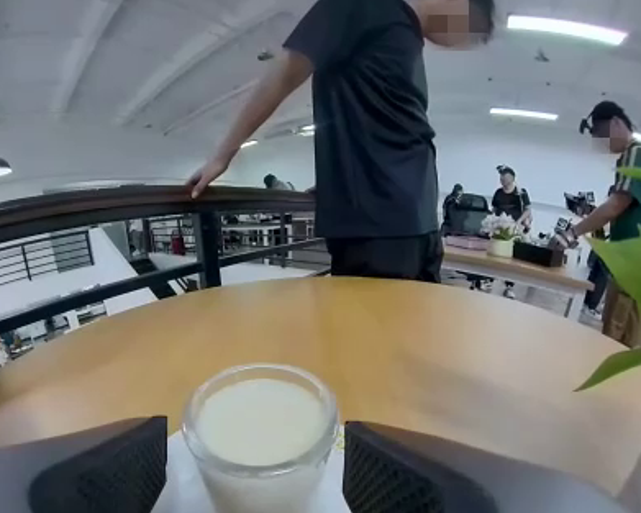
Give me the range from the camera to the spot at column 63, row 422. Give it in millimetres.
~102mm.
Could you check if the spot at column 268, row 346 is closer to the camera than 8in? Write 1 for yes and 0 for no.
0
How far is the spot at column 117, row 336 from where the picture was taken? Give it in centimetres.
~25.3cm.
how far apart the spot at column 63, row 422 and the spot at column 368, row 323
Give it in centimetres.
~37.5cm.
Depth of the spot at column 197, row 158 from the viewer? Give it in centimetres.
~666.5cm.
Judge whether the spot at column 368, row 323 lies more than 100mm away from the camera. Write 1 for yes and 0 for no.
1
